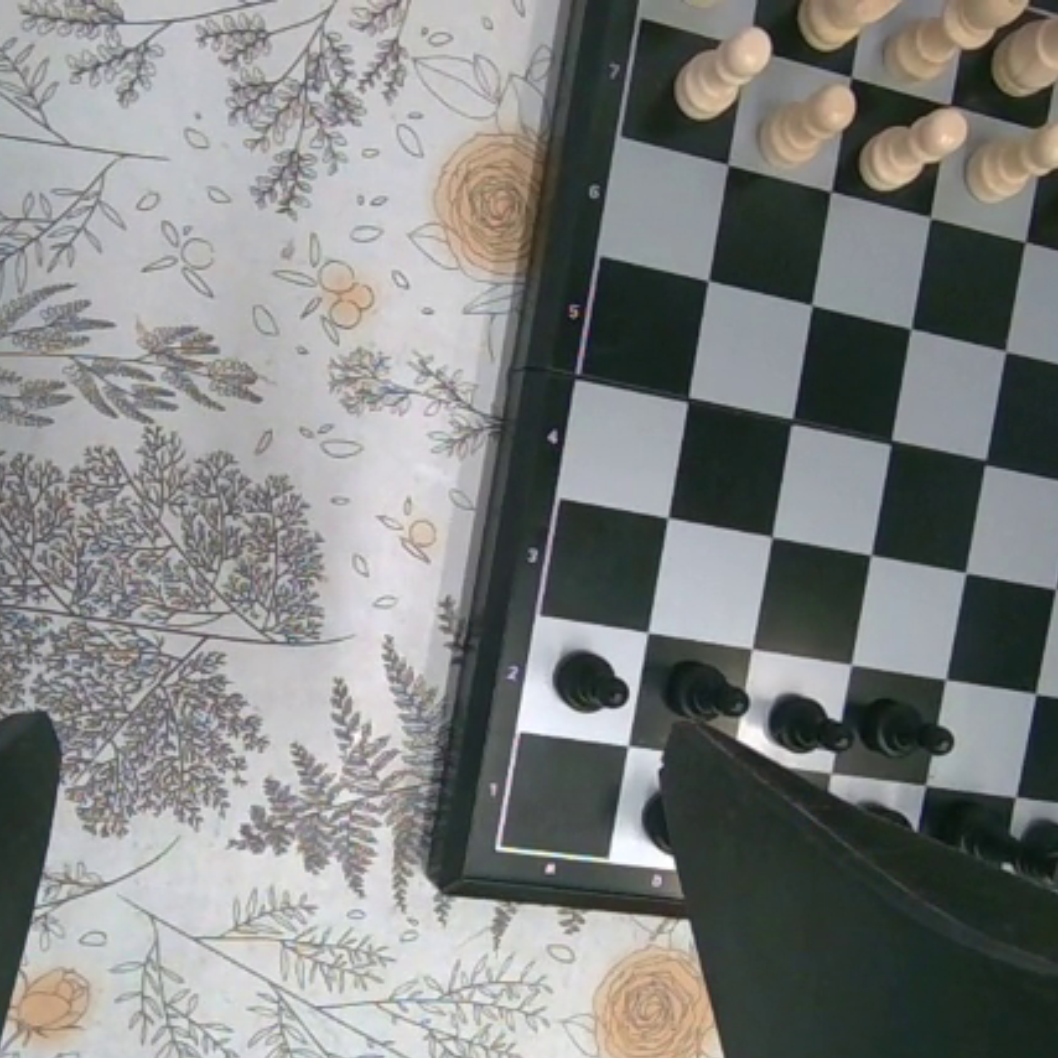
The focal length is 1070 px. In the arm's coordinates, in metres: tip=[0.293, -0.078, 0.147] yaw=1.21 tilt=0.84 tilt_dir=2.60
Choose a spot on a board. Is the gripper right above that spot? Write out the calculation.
Board: at (940, 452)
Going straight down, the gripper lands at: (268, 650)
Error right in the image ≈ 0.189 m
Error up in the image ≈ 0.056 m
Image right, in the arm's axes = (cos(yaw), sin(yaw)) = (cos(1.21), sin(1.21)) = (0.353, 0.936)
Image up, in the arm's axes = (-sin(yaw), cos(yaw)) = (-0.936, 0.353)
Move = error right × image right + error up × image up = 0.189 × (0.353, 0.936) + 0.056 × (-0.936, 0.353) = (0.014, 0.197) m
New position = tip + move = (0.293, -0.078) + (0.014, 0.197) = (0.307, 0.119) m
Distance to move = √(0.014² + 0.197²) = 0.197 m
Lined up (within 0.02 m)? 0.197 ≥ 0.02, so no
